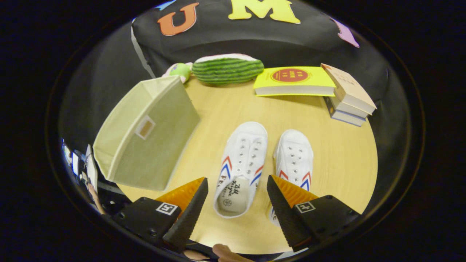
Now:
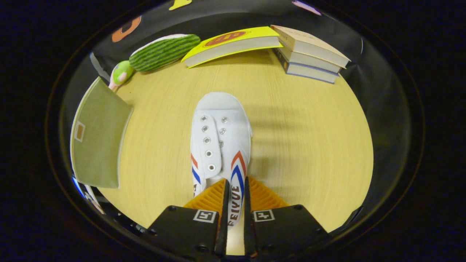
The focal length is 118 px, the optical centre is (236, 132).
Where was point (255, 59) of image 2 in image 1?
[309, 100]
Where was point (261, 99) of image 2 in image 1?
[316, 138]
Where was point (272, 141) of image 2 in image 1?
[320, 169]
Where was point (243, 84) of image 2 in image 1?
[304, 123]
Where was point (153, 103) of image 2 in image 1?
[226, 121]
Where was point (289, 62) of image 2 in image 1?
[336, 109]
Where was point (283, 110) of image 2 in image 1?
[327, 148]
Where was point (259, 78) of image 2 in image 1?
[313, 119]
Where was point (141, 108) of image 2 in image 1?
[211, 122]
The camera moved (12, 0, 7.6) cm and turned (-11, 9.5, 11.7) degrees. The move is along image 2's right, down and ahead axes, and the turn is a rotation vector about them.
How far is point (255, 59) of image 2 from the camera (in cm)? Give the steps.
In image 1: (309, 100)
Lens distortion: too large to triangulate
Estimated depth ≈ 30.2 cm
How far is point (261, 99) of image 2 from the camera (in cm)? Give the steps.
In image 1: (316, 138)
Lens distortion: too large to triangulate
Estimated depth ≈ 23.1 cm
